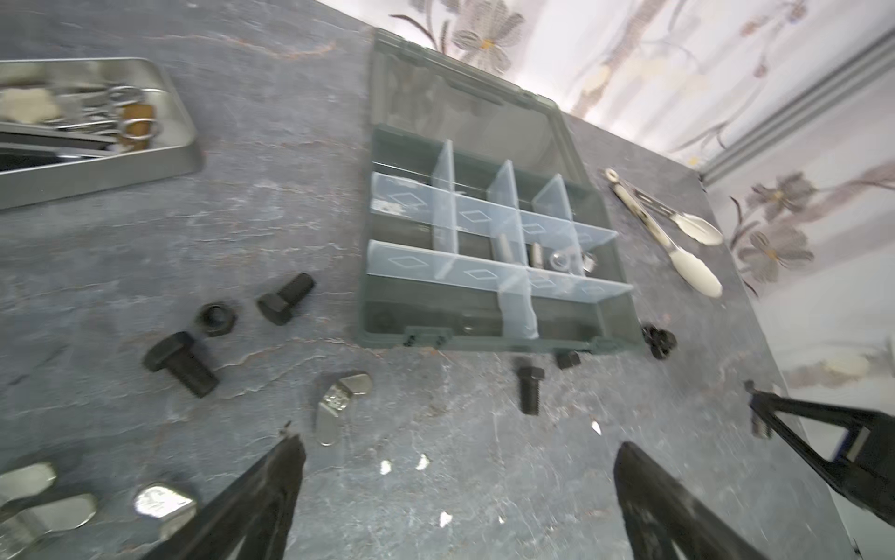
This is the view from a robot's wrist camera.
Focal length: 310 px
Q1. Left or right: which way must the jaws travel to line up with the bins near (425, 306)?
A: left
B: right
A1. A

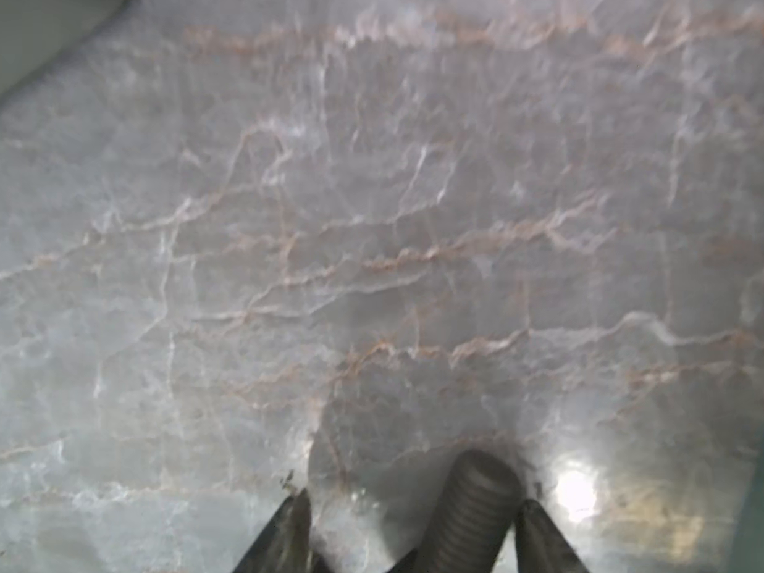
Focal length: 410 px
Q2. Left or right: which way must the jaws travel to line up with the black screw near (467, 538)?
A: right
B: left
A2. A

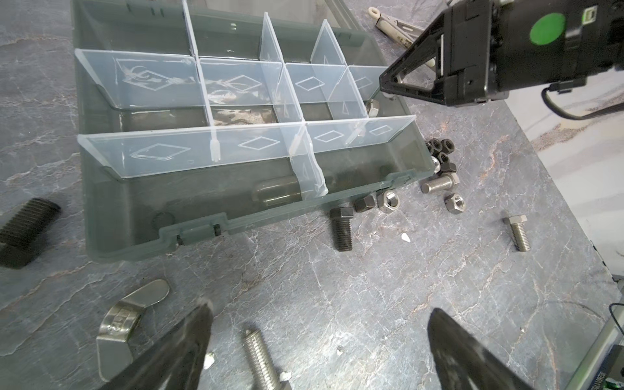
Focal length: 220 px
Q3. Left or right: which way must the jaws travel to line up with the silver screw near (260, 357)?
A: right
B: left
A3. B

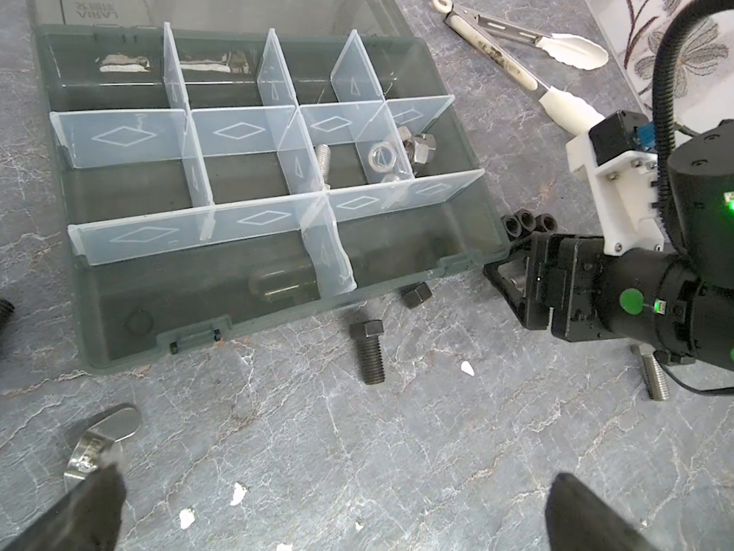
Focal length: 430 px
Q4. Left or right: which way must the jaws travel to line up with the organizer box near (105, 300)?
A: left
B: right
A4. A

